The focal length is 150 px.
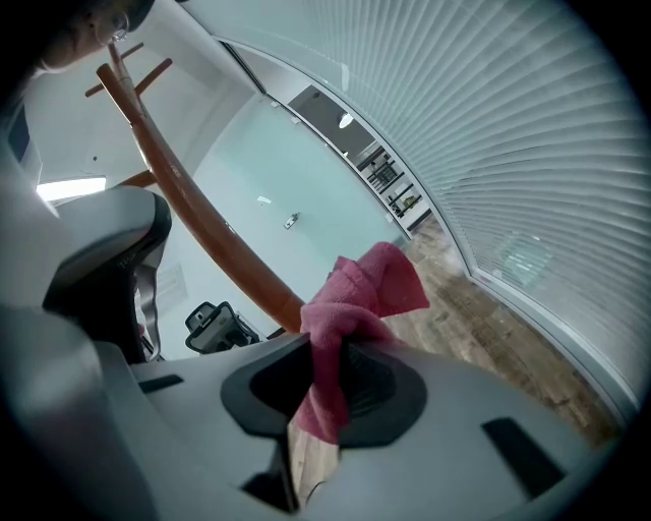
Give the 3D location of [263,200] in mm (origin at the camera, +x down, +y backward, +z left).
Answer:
(-522, -1329, 592)

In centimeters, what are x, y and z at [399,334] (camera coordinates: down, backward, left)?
(38.7, -68.0, -35.8)

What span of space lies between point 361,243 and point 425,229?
23.41 inches

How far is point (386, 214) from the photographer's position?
127.8 centimetres

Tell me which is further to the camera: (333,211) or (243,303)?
(243,303)

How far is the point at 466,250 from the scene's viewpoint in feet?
1.630

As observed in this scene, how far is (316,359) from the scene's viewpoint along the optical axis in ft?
0.258

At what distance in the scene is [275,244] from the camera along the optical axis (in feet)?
4.726

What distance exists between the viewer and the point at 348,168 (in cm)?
120.1

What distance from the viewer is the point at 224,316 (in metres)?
0.973

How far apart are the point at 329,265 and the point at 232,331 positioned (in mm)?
1020

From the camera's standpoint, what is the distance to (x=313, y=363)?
0.079 metres

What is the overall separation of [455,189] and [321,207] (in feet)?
3.520

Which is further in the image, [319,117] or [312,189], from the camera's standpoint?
[319,117]

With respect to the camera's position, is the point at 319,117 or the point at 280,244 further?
the point at 319,117

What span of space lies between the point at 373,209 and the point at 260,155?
1.150 m

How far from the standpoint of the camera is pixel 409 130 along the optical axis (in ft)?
1.068
